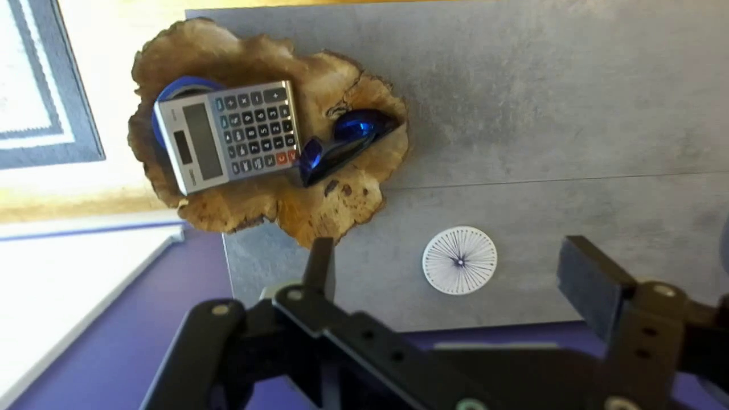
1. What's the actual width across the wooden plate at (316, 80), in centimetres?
about 29.3 centimetres
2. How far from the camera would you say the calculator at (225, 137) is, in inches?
about 18.4 inches
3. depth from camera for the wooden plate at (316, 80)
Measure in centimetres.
about 47.5 centimetres
